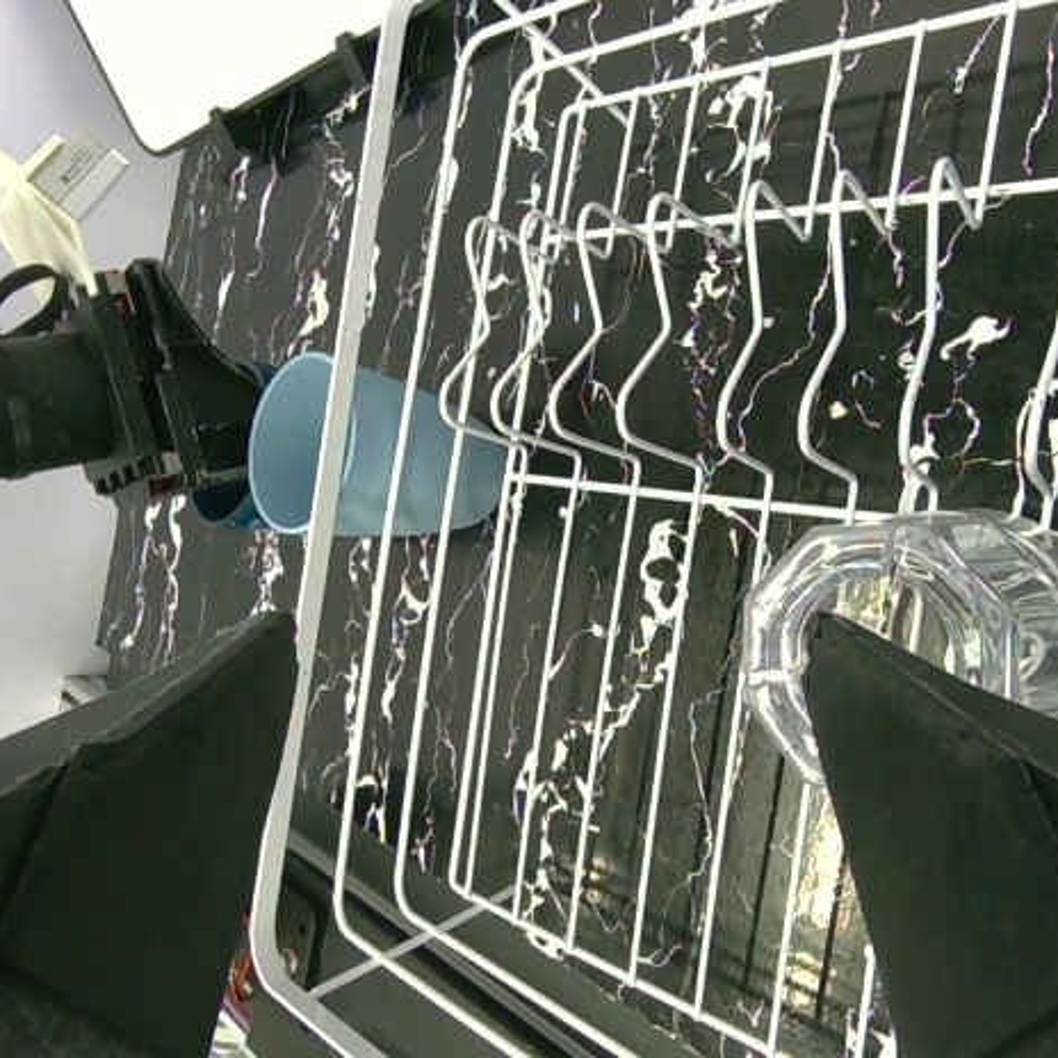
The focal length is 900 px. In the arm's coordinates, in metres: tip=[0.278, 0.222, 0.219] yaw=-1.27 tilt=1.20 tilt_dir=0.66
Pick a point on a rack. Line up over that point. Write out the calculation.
Rack: pixel (578, 224)
Spot straight below the gripper: (953, 662)
Offset right in the image ≈ -0.146 m
Offset up in the image ≈ 0.207 m
Image right, in the arm's axes = (cos(yaw), sin(yaw)) = (cos(-1.27), sin(-1.27)) = (0.296, -0.955)
Image up, in the arm's axes = (-sin(yaw), cos(yaw)) = (0.955, 0.296)
Move = offset right · image right + offset up · image up = -0.146 · (0.296, -0.955) + 0.207 · (0.955, 0.296) = (0.154, 0.201) m
Target = tip + move = (0.278, 0.222) + (0.154, 0.201) = (0.432, 0.423) m
Distance to move = √(0.154² + 0.201²) = 0.253 m
Lined up to begin with (within 0.02 m)? 0.253 ≥ 0.02, so no
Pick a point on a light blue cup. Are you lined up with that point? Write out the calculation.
Light blue cup: pixel (295, 402)
Spot straight below the gripper: (953, 662)
Offset right in the image ≈ -0.256 m
Offset up in the image ≈ 0.126 m
Image right, in the arm's axes = (cos(yaw), sin(yaw)) = (cos(-1.27), sin(-1.27)) = (0.296, -0.955)
Image up, in the arm's axes = (-sin(yaw), cos(yaw)) = (0.955, 0.296)
Move = offset right · image right + offset up · image up = -0.256 · (0.296, -0.955) + 0.126 · (0.955, 0.296) = (0.045, 0.282) m
Target = tip + move = (0.278, 0.222) + (0.045, 0.282) = (0.323, 0.504) m
Distance to move = √(0.045² + 0.282²) = 0.286 m
Lined up (within 0.02 m)? 0.286 ≥ 0.02, so no
